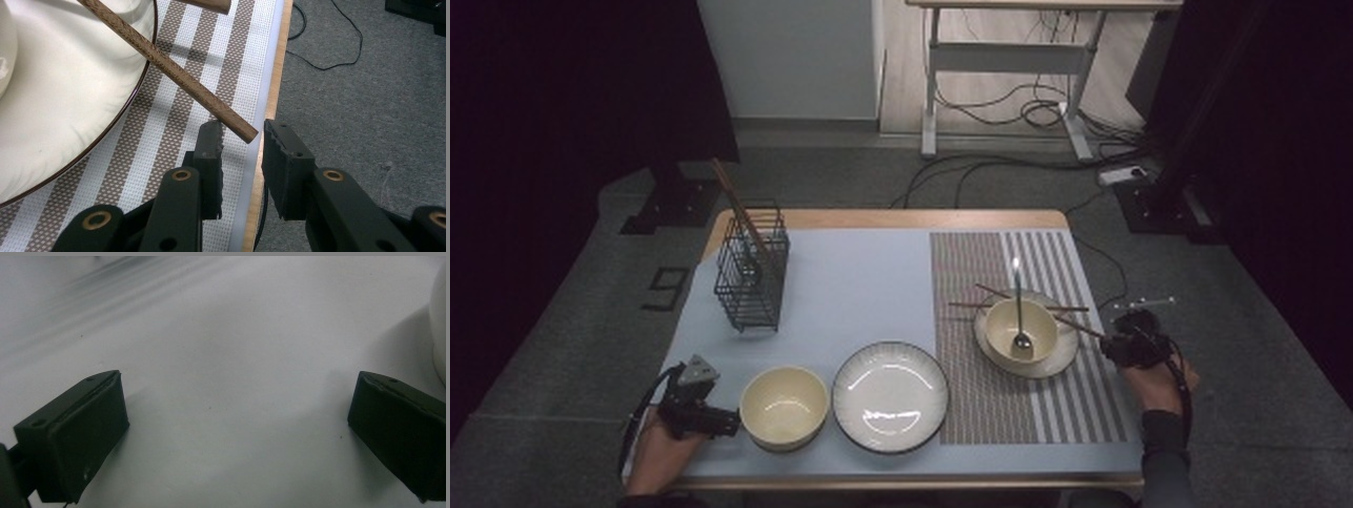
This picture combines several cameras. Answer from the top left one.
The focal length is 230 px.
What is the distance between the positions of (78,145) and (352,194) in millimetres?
114

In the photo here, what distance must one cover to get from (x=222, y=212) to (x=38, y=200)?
93 mm

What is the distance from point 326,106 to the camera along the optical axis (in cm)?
85.6

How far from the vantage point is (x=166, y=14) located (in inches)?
6.00

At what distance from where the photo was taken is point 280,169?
0.256ft

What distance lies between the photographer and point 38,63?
12.7 centimetres

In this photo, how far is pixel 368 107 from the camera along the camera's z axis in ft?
2.85

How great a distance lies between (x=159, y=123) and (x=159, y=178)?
31mm

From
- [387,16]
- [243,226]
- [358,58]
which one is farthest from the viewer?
[387,16]

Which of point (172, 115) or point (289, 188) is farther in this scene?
point (172, 115)

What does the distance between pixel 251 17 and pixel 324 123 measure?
0.77 metres

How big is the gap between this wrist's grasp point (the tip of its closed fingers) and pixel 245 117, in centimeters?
2.6

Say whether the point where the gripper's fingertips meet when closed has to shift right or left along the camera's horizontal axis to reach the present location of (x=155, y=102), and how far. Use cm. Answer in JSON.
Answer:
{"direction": "left", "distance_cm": 4.8}

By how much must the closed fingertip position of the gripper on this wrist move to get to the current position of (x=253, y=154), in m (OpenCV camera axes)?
(0.009, 0.010, 0.018)

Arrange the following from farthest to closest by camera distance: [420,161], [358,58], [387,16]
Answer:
[387,16], [358,58], [420,161]

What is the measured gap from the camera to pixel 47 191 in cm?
11.5

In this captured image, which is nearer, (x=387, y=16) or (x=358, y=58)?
(x=358, y=58)

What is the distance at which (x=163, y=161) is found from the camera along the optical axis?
12.4 centimetres

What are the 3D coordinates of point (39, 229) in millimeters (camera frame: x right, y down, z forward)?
(-89, 51, 110)

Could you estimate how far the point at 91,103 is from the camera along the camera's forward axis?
4.76 inches

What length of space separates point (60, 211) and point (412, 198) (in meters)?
1.02

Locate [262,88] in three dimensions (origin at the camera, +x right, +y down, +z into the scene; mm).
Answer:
(25, -23, 143)

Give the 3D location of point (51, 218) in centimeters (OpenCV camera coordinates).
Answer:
(-8.4, 4.6, 11.2)

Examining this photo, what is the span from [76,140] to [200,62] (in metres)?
0.08

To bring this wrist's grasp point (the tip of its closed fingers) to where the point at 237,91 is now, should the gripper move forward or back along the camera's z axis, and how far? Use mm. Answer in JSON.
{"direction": "forward", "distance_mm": 28}

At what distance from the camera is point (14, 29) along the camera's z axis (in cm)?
12.2

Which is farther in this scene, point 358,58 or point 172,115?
point 358,58
